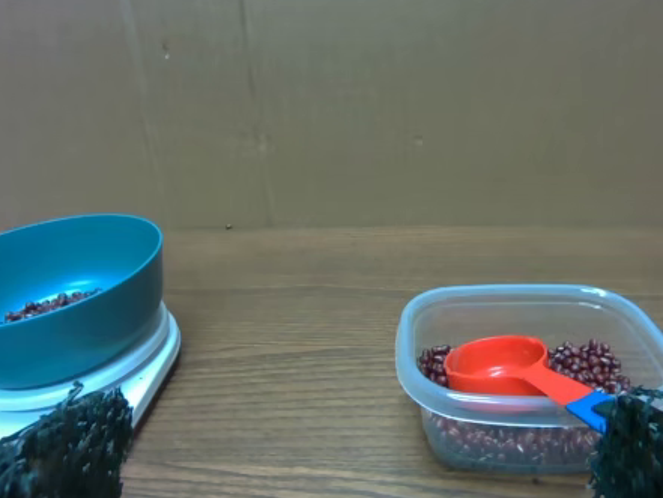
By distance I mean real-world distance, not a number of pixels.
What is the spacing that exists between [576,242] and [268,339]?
0.371 m

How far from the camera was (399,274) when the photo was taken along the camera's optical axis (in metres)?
0.520

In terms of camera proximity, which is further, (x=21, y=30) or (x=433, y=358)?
(x=21, y=30)

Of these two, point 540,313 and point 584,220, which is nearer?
point 540,313

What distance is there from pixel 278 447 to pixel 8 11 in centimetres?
59.1

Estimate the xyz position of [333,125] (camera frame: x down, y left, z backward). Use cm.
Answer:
(-14.8, -0.3, -58.6)

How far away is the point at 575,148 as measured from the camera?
55.2 centimetres

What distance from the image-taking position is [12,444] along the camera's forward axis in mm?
72

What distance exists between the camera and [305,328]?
0.446m

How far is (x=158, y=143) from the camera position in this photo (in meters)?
0.633

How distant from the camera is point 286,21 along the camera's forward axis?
0.542 metres

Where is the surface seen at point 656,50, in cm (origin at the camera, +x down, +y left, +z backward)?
(-21.4, -35.0, -49.2)

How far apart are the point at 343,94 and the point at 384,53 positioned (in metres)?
0.065

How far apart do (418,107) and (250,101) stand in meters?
0.200

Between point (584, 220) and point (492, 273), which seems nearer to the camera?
point (492, 273)

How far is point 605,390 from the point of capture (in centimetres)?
29.7

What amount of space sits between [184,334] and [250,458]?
16.5 cm

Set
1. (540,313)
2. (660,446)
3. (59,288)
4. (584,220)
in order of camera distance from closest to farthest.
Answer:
(660,446), (540,313), (59,288), (584,220)

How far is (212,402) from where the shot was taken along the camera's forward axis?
1.221ft

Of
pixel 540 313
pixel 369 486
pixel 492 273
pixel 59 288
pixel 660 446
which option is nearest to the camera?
pixel 660 446

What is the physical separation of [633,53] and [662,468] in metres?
0.562

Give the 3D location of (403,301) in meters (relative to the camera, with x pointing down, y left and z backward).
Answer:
(0.051, -0.070, -0.470)

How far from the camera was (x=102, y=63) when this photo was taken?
0.598 m
